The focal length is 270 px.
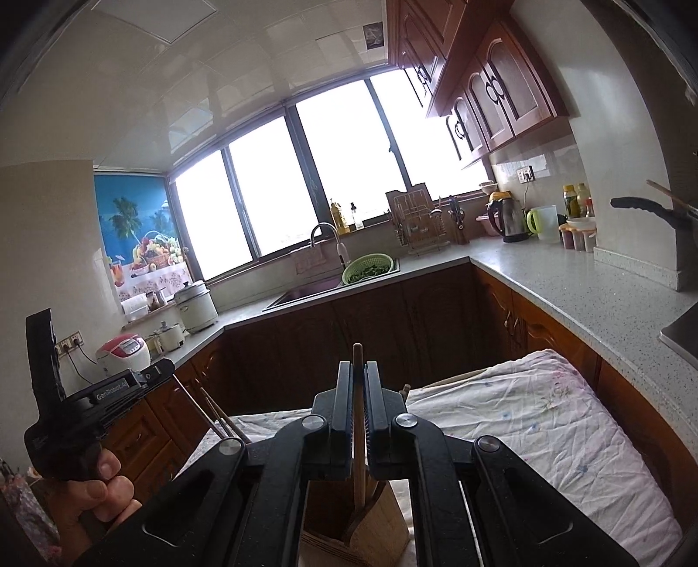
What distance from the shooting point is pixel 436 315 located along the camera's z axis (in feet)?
4.203

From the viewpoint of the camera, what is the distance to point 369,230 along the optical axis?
1.739 metres

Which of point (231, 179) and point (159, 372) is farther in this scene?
point (231, 179)

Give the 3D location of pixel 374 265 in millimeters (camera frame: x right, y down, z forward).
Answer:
(116, -201, 1596)

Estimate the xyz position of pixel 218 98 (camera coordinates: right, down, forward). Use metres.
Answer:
(-0.934, -1.376, 1.277)

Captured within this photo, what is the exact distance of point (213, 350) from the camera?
1.349m

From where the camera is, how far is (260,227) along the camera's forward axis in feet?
6.794

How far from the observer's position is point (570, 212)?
0.815 meters

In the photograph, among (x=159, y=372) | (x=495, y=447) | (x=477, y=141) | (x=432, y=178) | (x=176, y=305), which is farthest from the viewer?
(x=432, y=178)

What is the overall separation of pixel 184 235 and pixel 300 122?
57.00 inches

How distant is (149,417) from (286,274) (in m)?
1.357

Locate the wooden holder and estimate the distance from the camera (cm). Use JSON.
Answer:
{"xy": [357, 530], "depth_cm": 14.0}

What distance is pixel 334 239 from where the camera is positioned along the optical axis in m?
1.781

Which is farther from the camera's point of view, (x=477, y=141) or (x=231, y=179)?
(x=231, y=179)

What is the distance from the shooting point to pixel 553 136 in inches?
28.70

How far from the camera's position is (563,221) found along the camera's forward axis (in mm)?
901

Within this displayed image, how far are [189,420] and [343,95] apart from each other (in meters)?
2.385

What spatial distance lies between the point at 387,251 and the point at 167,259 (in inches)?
71.72
